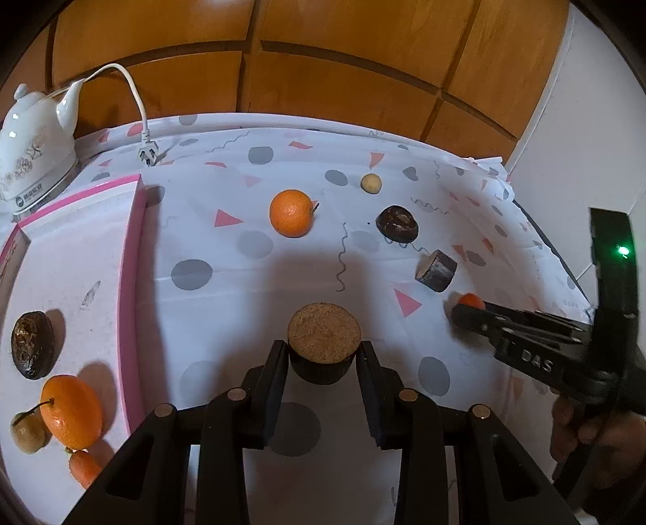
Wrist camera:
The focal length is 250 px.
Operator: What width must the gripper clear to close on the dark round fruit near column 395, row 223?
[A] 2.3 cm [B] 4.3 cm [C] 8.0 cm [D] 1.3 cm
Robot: B
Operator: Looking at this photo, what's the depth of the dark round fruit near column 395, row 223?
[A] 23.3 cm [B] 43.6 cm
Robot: A
